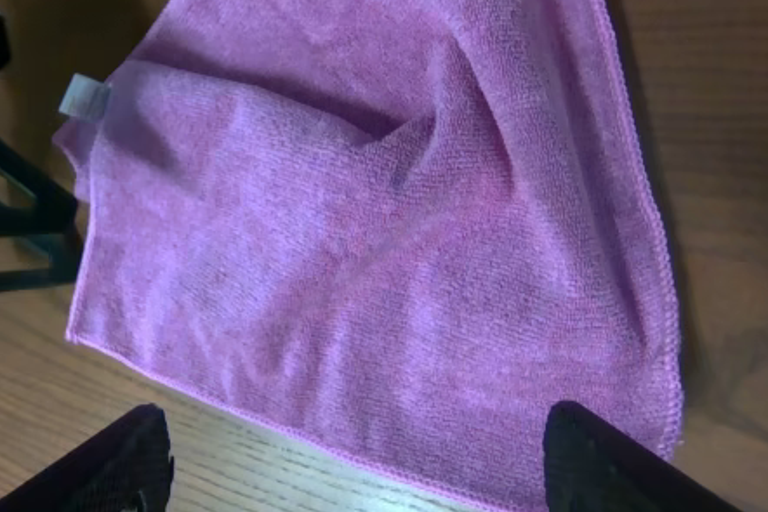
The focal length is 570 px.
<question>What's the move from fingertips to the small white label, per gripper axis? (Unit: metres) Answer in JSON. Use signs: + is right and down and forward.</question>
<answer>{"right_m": -0.13, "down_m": -0.02, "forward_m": 0.20}</answer>
